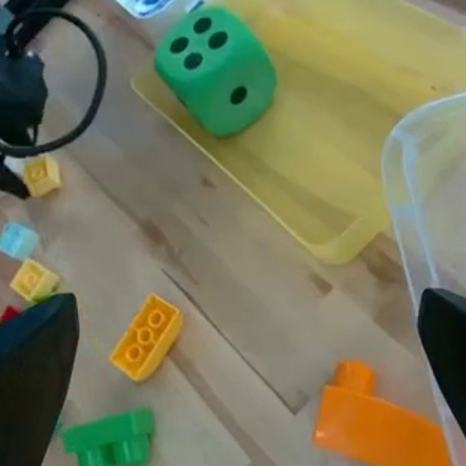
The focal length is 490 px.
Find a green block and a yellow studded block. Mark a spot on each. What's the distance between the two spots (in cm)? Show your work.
Green block: at (212, 59), depth ≈ 38.8 cm
Yellow studded block: at (146, 343), depth ≈ 38.4 cm
Offset in the image plane ≈ 23.1 cm
Depth offset = 38.8 − 38.4 = 0.4 cm
Distance = √(offset in the image plane² + depth offset²) = √(23.1² + 0.4²) = 23.1 cm
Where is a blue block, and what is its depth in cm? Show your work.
Position in the image: (18, 238)
Edges: (2, 233), (34, 249)
Apparent size = √((34 − 2)² + (249 − 233)²) = 36 px
Physical size ≈ 3.7 cm
Depth = focal length × physical size / apparent size = 490 × 3.7 / 36 = 50.4 cm
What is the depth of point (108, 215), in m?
0.476
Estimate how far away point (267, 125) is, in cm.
44.4
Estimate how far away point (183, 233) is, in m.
0.435
